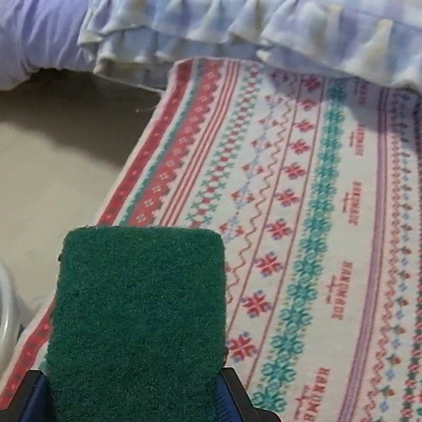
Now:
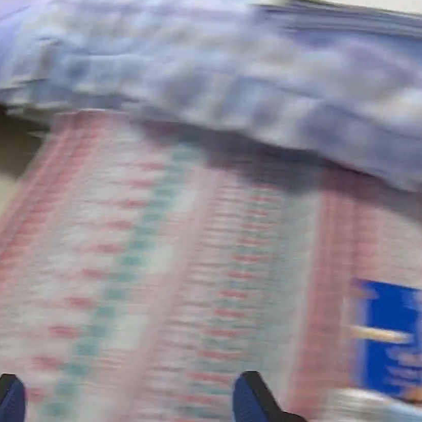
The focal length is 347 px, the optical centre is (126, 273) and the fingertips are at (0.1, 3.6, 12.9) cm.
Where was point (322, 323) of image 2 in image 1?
out of view
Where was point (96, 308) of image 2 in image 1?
[282, 312]
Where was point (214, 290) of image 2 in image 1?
[415, 284]
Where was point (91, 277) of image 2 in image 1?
[266, 269]
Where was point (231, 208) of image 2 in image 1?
[409, 180]
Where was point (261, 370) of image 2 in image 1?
out of view
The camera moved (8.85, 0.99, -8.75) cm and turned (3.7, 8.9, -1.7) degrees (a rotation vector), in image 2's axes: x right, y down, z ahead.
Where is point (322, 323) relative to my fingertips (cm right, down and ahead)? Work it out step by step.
Same point in image 1: out of view, so can't triangulate
Depth by eye ≈ 24.2 cm
Right of the camera ≈ 15.5 cm
Down from the camera ≈ 4.0 cm
From the fingertips = (right, down, depth) − fingertips = (15.5, 4.0, 24.2) − (0.1, 3.6, 12.9) = (15.4, 0.4, 11.3) cm
Is that point where the fingertips would close? no
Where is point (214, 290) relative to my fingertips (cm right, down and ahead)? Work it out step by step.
Same point in image 1: (415, 284)
Lens distortion: too large to triangulate
Depth by eye ≈ 28.1 cm
Right of the camera ≈ 7.3 cm
Down from the camera ≈ 1.4 cm
From the fingertips = (right, down, depth) − fingertips = (7.3, 1.4, 28.1) − (0.1, 3.6, 12.9) = (7.2, -2.2, 15.2) cm
Is that point where the fingertips would close? no
